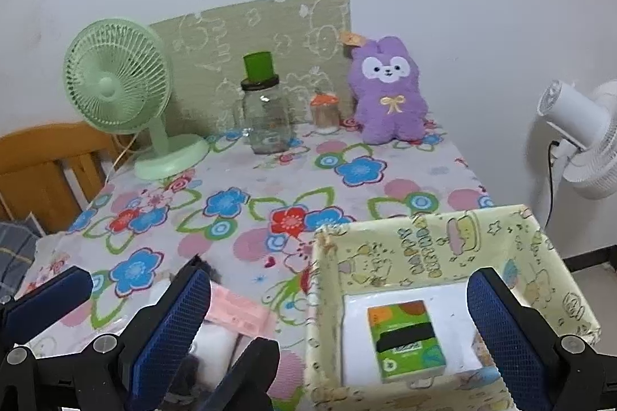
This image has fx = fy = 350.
<question>Suppose the lens is sharp at the distance of the green packet @ (408, 351). Is the purple plush blurry from being behind the focus or in front of the focus?
A) behind the focus
B) in front of the focus</question>
<answer>A</answer>
<question>If a waterline drawn on the image rose steadily from its bottom edge, which of the white fan or the green packet @ (408, 351) would it reach first?
A) the green packet
B) the white fan</question>
<answer>A</answer>
<question>Which way should the gripper drift, left or right, to steer clear of the green packet @ (408, 351)?
A) right
B) left</question>
<answer>B</answer>
<question>Imagine showing someone this image flipped left-to-right; which object would they see farther right, the green packet @ (408, 351) or the white fan?
A) the green packet
B) the white fan</question>
<answer>A</answer>
<question>A robot must reject the incorrect claim about distance to the camera. Which does it reject: the white fan is nearer or the green packet @ (408, 351) is nearer?
A) the green packet is nearer
B) the white fan is nearer</question>
<answer>B</answer>
<question>Suppose a pointer is wrongly resting on the purple plush instead of the white fan. To fix it, should it slide right or left in the picture?
A) right
B) left</question>
<answer>A</answer>
